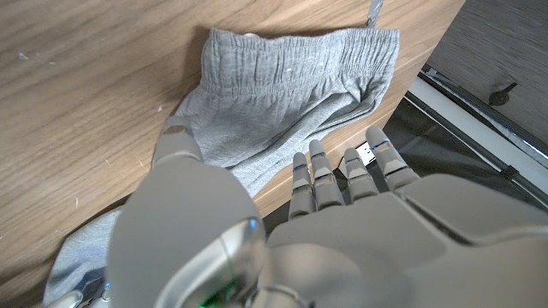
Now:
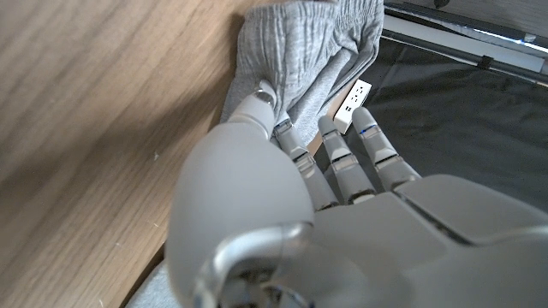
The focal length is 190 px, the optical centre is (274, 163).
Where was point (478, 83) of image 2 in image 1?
[495, 189]
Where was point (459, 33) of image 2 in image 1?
[506, 138]
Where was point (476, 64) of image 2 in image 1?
[500, 170]
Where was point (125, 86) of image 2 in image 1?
[152, 50]
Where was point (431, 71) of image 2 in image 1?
[453, 158]
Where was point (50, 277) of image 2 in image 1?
[53, 154]
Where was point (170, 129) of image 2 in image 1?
[176, 94]
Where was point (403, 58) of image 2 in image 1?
[429, 134]
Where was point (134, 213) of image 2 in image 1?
[127, 142]
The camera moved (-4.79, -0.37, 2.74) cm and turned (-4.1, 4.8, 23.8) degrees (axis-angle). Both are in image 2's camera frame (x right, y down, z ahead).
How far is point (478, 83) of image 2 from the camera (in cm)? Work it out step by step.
Match in image 1: (495, 189)
Lens distortion: small, but non-square pixels can throw off triangulation
Depth by eye ≈ 55.0 cm
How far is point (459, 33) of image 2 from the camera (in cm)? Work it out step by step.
Match in image 1: (506, 138)
Lens distortion: small, but non-square pixels can throw off triangulation
Depth by eye ≈ 108.4 cm
